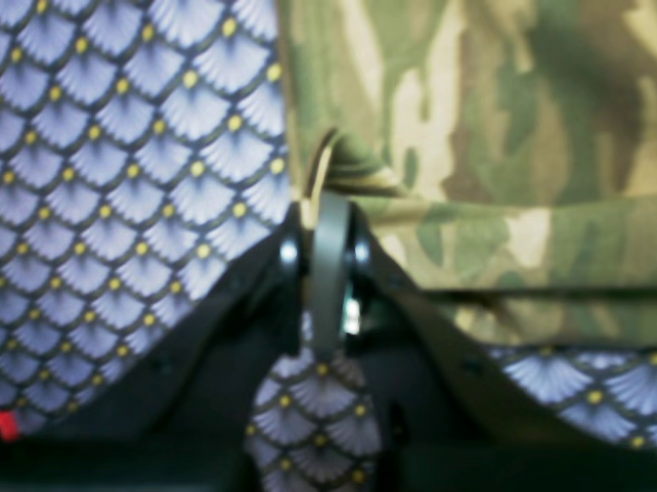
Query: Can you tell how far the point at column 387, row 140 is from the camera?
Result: 159 mm
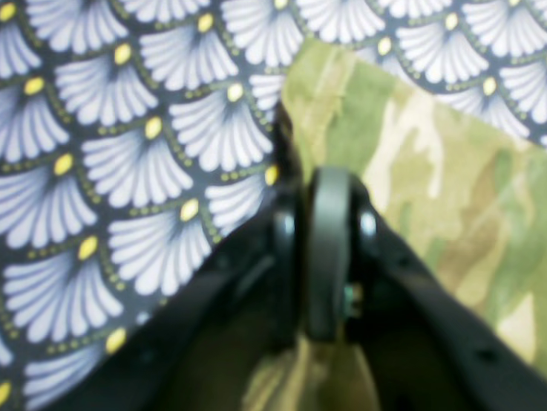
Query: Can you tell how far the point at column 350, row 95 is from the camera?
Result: 121 mm
